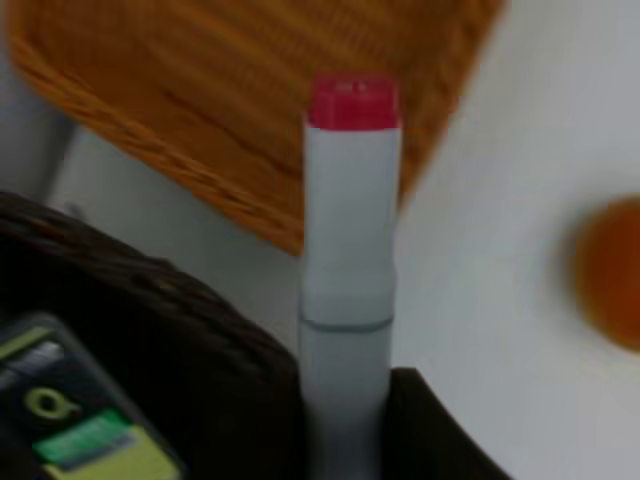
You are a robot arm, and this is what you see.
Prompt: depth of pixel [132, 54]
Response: approx. 11.8 inches

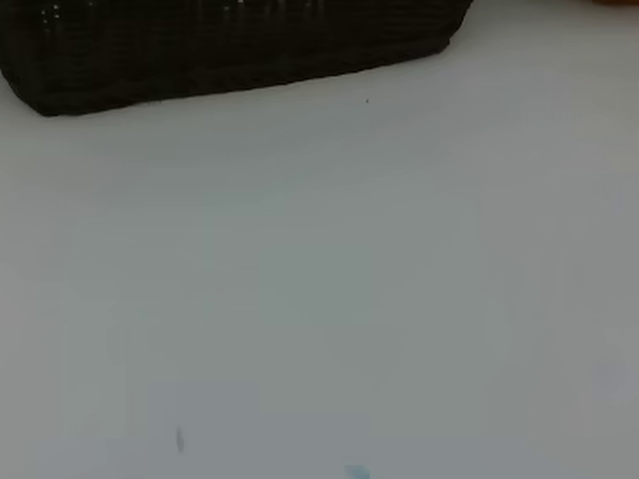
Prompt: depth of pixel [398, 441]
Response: approx. 16.9 inches

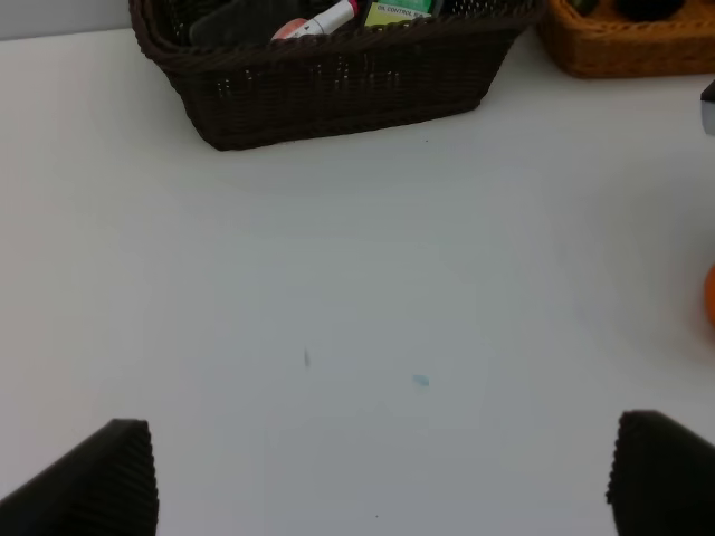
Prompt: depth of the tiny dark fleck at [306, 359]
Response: approx. 16.8 inches

